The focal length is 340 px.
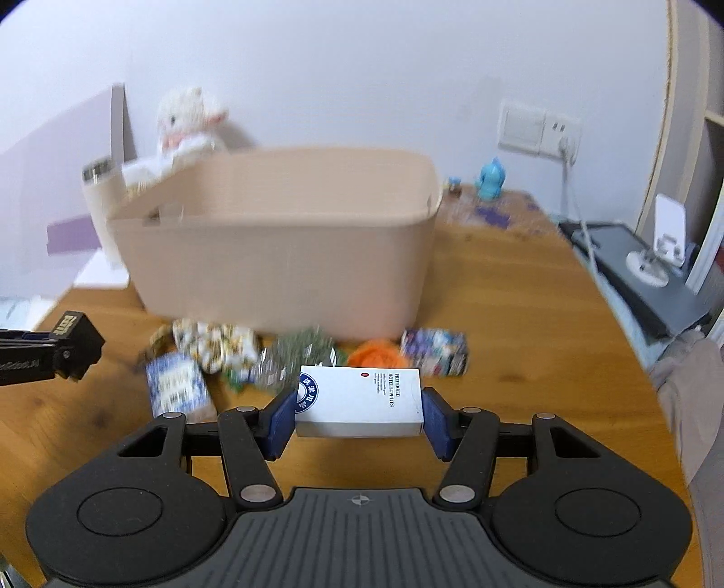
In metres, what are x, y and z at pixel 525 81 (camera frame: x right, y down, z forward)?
(0.296, -0.428, 0.448)

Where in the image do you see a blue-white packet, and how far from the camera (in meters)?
(177, 391), 0.216 meters

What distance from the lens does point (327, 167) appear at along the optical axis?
0.363 meters

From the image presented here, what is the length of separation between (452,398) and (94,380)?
32.5 centimetres

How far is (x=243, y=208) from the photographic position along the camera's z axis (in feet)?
1.333

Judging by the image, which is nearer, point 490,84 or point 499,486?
point 499,486

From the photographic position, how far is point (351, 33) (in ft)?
1.415

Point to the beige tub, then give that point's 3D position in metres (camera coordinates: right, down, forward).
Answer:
[281,258], at (-0.053, -0.038, 0.216)

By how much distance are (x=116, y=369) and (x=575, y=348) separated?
0.439 metres

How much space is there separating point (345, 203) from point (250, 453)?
0.356 m

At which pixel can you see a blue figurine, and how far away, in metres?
[491,179], 0.517 metres

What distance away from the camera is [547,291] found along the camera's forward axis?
343 millimetres

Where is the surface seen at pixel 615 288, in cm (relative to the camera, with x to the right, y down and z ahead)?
(42.1, -4.7, 44.3)

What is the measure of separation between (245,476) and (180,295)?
245mm

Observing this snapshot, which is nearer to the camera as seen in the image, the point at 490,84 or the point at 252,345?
the point at 252,345

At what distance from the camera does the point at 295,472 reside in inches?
7.77

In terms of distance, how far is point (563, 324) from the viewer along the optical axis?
0.983 ft

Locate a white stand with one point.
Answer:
(652, 276)

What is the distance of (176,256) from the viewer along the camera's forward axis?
0.228m

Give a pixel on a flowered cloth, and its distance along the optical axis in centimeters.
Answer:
[213,344], 25.0 centimeters

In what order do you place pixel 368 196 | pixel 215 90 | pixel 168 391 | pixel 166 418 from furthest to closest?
pixel 215 90, pixel 368 196, pixel 168 391, pixel 166 418

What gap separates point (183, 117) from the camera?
1.486ft

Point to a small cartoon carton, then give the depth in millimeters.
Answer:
[435,353], 246 millimeters
